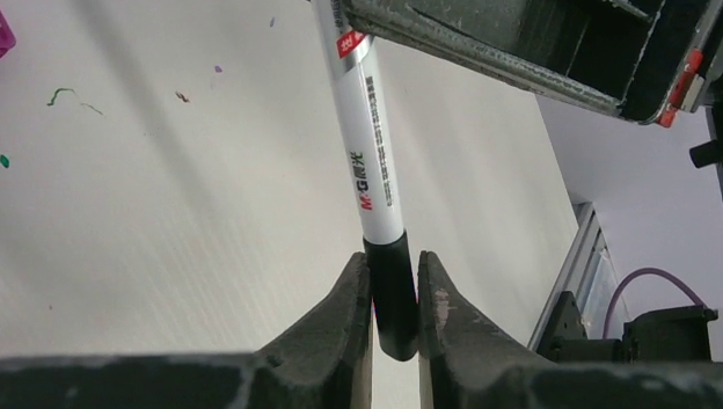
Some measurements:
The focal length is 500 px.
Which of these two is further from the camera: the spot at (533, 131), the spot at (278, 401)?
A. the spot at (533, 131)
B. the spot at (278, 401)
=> A. the spot at (533, 131)
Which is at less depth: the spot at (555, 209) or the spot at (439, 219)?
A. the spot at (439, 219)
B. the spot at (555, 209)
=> A. the spot at (439, 219)
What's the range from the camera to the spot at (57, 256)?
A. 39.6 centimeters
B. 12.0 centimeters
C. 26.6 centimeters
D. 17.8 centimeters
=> D. 17.8 centimeters
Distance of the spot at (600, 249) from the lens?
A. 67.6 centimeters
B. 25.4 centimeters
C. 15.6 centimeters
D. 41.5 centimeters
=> A. 67.6 centimeters
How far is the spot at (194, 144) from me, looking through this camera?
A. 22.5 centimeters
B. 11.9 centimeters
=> A. 22.5 centimeters
